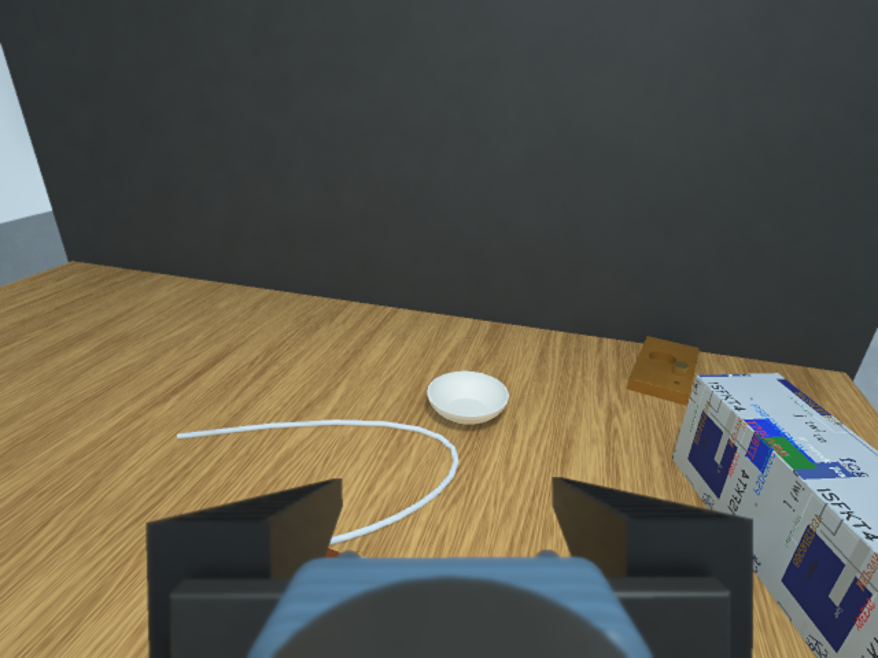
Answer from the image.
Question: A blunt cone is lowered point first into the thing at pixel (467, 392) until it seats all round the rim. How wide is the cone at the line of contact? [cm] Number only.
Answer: 7.8

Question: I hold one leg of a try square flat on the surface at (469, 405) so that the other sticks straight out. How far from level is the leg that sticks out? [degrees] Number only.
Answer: 88

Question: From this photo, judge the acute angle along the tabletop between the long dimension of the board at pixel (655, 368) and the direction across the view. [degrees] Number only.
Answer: 61

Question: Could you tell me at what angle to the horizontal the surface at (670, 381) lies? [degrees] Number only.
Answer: 1

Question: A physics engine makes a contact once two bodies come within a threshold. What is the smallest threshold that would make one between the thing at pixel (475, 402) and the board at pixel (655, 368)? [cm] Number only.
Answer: 14.9

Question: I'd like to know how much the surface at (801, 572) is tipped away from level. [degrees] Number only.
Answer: 90

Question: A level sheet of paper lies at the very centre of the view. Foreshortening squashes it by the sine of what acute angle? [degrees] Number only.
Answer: 27

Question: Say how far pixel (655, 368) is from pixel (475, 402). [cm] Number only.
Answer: 22.0

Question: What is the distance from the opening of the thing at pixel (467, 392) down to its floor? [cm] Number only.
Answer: 2.2

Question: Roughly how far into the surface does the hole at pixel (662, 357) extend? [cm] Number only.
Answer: 1.0

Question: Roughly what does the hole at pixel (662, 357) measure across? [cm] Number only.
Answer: 3.1

